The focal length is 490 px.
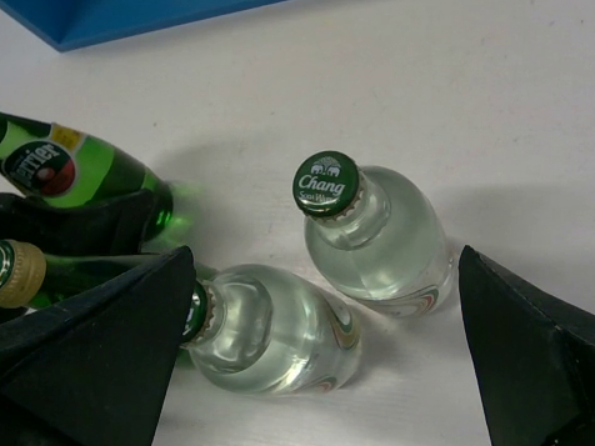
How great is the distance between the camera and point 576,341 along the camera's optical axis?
0.250 ft

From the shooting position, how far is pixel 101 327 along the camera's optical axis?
3.92 inches

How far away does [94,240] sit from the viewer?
0.325 m

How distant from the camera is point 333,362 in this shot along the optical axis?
0.266 meters

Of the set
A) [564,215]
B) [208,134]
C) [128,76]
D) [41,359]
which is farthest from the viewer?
[128,76]

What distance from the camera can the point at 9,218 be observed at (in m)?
0.292

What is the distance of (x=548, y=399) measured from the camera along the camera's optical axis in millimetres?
81

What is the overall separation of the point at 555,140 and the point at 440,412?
194mm

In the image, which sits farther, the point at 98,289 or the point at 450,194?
the point at 450,194

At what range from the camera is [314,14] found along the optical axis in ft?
1.425

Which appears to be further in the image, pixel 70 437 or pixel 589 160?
pixel 589 160

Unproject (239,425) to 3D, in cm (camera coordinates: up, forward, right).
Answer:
(-14.0, 34.9, -4.0)

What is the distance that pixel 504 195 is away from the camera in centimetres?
32.0

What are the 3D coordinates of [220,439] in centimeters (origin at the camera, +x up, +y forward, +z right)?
(-15.0, 35.1, -5.3)

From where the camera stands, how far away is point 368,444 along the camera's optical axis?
0.310 metres

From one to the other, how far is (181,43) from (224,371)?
1.224 ft

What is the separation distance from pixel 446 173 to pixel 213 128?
0.694ft

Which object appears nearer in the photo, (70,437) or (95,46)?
(70,437)

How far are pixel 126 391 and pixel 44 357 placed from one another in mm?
33

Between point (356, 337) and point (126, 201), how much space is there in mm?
180

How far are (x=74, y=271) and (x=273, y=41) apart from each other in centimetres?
28.6

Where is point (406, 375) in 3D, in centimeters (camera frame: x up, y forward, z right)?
(-9.7, 31.3, 7.0)

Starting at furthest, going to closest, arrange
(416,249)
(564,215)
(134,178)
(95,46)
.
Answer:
(95,46) > (134,178) > (564,215) > (416,249)
